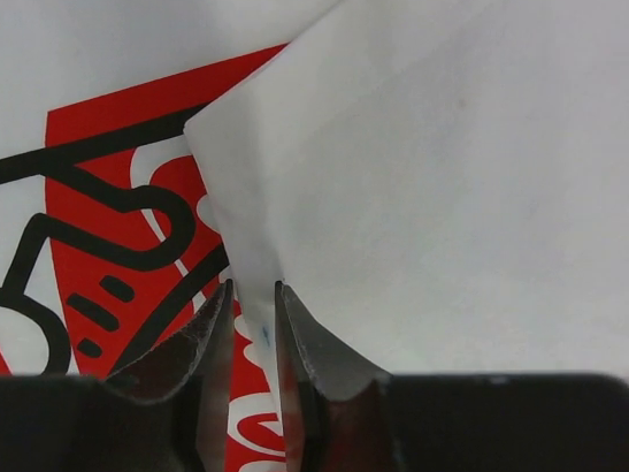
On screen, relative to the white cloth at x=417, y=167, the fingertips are lower.
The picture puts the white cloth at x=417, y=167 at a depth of 0.149m.
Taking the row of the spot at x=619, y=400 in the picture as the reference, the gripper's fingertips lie above it.
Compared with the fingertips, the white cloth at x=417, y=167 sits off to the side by 0.055m to the right.
